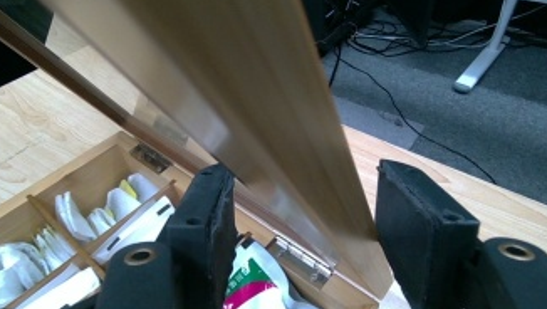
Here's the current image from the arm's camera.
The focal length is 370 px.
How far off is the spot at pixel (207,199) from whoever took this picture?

0.081 metres or so.

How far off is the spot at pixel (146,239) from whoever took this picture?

0.231 metres or so.

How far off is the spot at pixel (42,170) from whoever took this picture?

0.374 metres or so.

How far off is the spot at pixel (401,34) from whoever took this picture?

1.850 metres or so.

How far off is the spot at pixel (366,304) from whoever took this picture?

0.177 metres or so.

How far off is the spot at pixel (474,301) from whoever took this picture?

0.068 metres or so.

